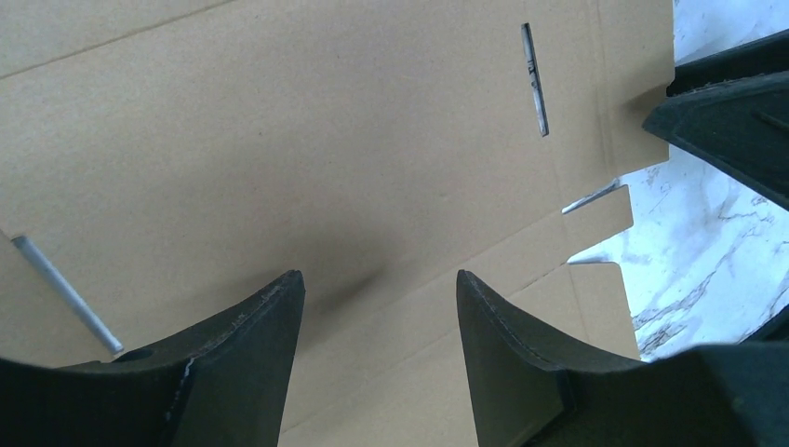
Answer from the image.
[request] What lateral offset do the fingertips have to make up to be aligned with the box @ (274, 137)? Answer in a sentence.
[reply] To line the gripper up with the box @ (274, 137), it needs to move 37 millimeters to the left.
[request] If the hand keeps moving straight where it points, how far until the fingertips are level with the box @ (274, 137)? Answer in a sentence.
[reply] The axial distance from the jaws to the box @ (274, 137) is 37 millimeters.
